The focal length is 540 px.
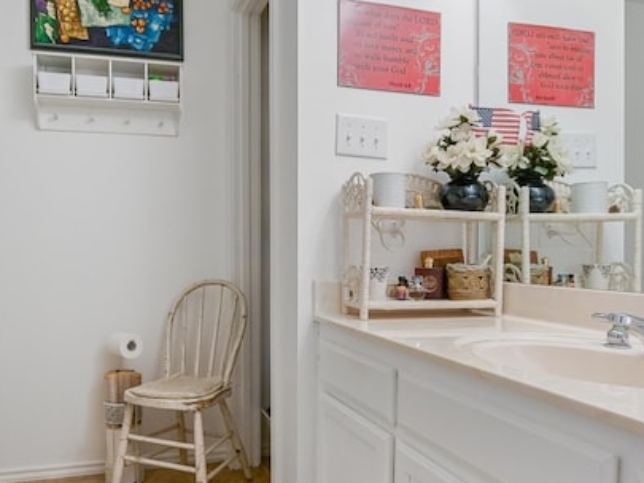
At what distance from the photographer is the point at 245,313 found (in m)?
2.35

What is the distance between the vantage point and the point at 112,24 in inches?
92.4

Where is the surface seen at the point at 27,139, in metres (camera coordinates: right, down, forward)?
(-1.29, -0.45, 2.28)

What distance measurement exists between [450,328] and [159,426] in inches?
64.2

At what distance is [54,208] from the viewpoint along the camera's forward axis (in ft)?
7.61

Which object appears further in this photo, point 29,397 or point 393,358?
point 29,397

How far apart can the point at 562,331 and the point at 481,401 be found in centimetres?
60

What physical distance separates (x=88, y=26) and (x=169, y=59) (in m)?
0.37

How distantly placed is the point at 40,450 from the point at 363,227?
1.82 m

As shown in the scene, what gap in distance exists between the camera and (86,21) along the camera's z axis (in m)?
2.31

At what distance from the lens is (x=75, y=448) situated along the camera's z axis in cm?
231

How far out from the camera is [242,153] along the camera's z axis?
8.10 ft

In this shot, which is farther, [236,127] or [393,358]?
[236,127]

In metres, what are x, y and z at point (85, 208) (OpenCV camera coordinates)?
(-1.08, -0.15, 2.36)

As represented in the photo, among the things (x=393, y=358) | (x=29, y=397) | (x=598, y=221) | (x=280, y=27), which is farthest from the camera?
(x=29, y=397)

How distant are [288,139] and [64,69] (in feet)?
4.30

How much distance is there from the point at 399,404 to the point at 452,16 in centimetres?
132

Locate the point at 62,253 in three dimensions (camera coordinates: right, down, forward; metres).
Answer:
(-1.17, 0.05, 2.33)

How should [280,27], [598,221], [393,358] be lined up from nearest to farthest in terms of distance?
[393,358] → [598,221] → [280,27]

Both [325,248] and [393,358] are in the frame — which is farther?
[325,248]

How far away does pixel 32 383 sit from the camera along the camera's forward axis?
2.27 m

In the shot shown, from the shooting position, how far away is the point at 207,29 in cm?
255

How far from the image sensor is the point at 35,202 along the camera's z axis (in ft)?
7.52
